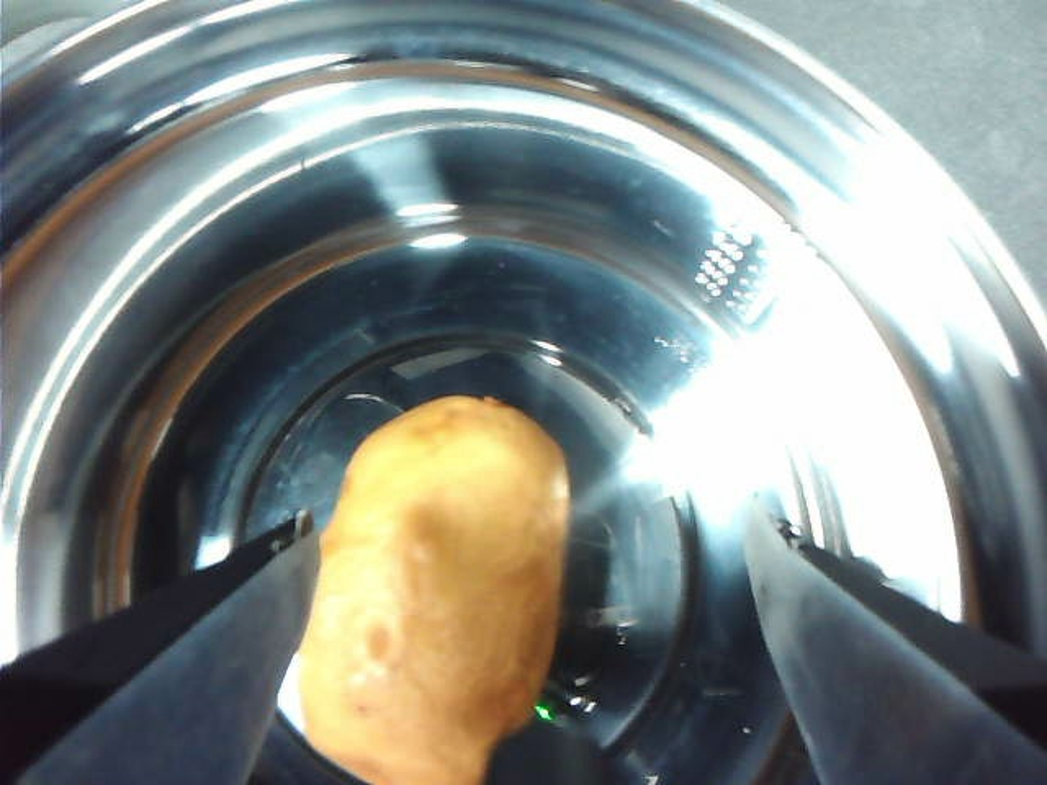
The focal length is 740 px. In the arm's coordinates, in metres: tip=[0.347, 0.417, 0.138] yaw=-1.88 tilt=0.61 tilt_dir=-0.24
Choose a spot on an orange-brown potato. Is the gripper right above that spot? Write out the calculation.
Orange-brown potato: pixel (434, 591)
Where the gripper would land: (538, 536)
Offset right in the picture ≈ -0.020 m
Offset up in the picture ≈ -0.011 m
Picture right, in the arm's axes = (cos(yaw), sin(yaw)) = (cos(-1.88), sin(-1.88)) = (-0.304, -0.953)
Picture up, in the arm's axes = (-sin(yaw), cos(yaw)) = (0.953, -0.304)
Move = offset right × picture right + offset up × picture up = -0.020 × (-0.304, -0.953) + (-0.011) × (0.953, -0.304) = (-0.004, 0.022) m
Goal = tip + move = (0.347, 0.417) + (-0.004, 0.022) = (0.343, 0.439) m
Length of the move = √((-0.004)² + 0.022²) = 0.022 m
Lined up (within 0.02 m)? 0.022 ≥ 0.02, so no
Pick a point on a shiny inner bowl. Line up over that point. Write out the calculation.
Shiny inner bowl: pixel (493, 197)
Where the gripper would land: (538, 536)
Offset right in the picture ≈ -0.014 m
Offset up in the picture ≈ 0.088 m
Picture right, in the arm's axes = (cos(yaw), sin(yaw)) = (cos(-1.88), sin(-1.88)) = (-0.304, -0.953)
Picture up, in the arm's axes = (-sin(yaw), cos(yaw)) = (0.953, -0.304)
Move = offset right × picture right + offset up × picture up = -0.014 × (-0.304, -0.953) + 0.088 × (0.953, -0.304) = (0.088, -0.013) m
Goal = tip + move = (0.347, 0.417) + (0.088, -0.013) = (0.435, 0.404) m
Length of the move = √(0.088² + (-0.013)²) = 0.089 m
Already lined up (within 0.02 m)? 0.089 ≥ 0.02, so no
